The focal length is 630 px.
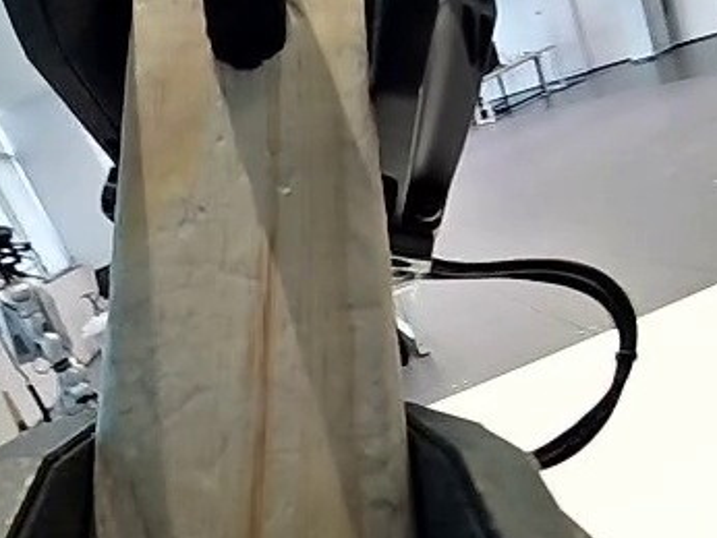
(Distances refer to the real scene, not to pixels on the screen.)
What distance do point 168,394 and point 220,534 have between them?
0.74 inches

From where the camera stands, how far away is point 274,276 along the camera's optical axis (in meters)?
0.083

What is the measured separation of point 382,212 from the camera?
0.091 m

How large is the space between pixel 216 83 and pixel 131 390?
0.153ft

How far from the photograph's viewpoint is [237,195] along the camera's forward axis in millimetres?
88

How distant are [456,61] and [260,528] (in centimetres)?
11.1

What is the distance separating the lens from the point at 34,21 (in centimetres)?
12.1

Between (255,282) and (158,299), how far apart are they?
0.043 ft

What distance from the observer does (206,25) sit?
0.324 ft

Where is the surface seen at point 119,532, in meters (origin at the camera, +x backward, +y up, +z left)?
(-0.068, -0.031, 0.028)

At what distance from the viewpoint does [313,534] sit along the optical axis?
0.069m

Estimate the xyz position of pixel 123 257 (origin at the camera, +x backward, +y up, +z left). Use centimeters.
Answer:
(-8.4, 0.2, 3.2)

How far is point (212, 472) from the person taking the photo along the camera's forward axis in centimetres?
7.1

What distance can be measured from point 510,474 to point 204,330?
41mm

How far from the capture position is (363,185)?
3.58 inches

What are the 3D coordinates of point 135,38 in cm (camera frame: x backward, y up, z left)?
(-9.9, 3.4, 3.4)

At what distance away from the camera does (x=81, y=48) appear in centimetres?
12.5
